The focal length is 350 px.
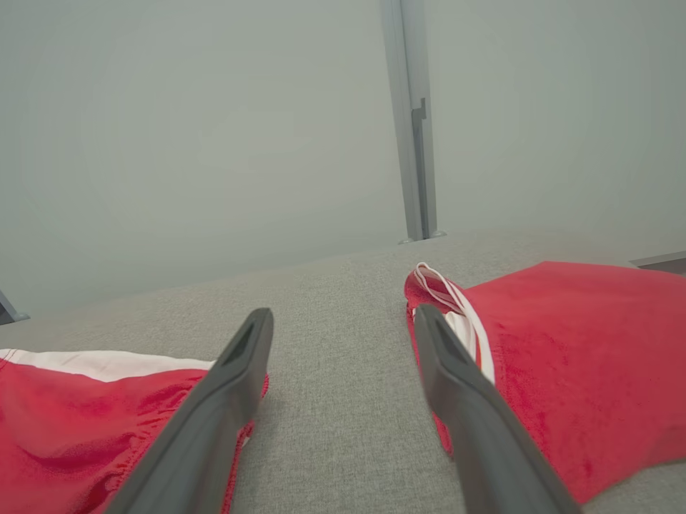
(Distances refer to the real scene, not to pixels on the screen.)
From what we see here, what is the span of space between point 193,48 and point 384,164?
372mm

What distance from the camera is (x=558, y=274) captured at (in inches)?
11.11

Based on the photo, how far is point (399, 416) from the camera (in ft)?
0.721

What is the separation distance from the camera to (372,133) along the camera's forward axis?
63.1 centimetres

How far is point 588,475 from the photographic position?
0.166m

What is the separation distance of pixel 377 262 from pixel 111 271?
1.989 feet

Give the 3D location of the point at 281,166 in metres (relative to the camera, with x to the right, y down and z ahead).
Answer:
(-0.112, -0.166, 0.644)

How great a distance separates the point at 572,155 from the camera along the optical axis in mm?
668

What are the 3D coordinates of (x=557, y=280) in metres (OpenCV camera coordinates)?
(0.169, 0.019, 0.276)

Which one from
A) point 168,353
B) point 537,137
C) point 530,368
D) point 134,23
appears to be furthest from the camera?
point 537,137

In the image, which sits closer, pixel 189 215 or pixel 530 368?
pixel 530 368

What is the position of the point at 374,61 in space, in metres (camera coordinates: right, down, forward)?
(0.053, -0.326, 0.582)

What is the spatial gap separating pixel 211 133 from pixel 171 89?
91mm

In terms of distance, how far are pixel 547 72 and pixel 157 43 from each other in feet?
2.140

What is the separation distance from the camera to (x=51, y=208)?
2.120ft

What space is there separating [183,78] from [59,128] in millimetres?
238

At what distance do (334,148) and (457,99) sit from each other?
0.232m

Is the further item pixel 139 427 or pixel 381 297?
pixel 381 297

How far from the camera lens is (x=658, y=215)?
0.738m

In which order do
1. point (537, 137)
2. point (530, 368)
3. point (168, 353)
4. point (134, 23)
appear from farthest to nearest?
point (537, 137)
point (134, 23)
point (168, 353)
point (530, 368)

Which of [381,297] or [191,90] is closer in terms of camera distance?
[381,297]

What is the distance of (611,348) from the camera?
205mm

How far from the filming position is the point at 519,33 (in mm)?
573
